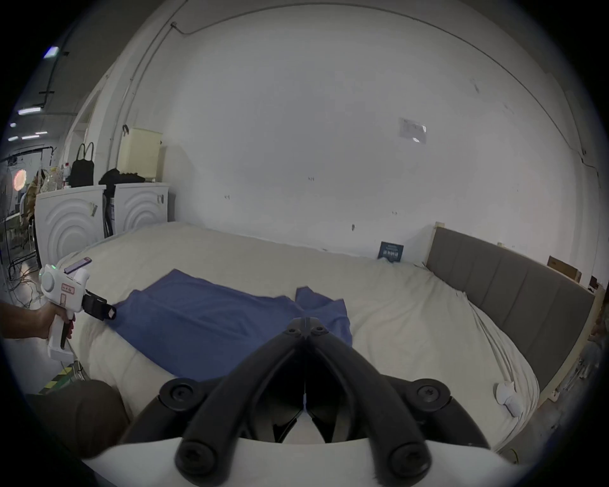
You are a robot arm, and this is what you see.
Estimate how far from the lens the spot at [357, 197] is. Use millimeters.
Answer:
1171 millimeters
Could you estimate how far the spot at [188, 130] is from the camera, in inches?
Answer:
49.3 inches
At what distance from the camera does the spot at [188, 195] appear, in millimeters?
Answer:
1385 millimeters
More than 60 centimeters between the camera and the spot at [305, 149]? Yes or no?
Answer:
yes
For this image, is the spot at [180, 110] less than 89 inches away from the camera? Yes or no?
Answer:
yes
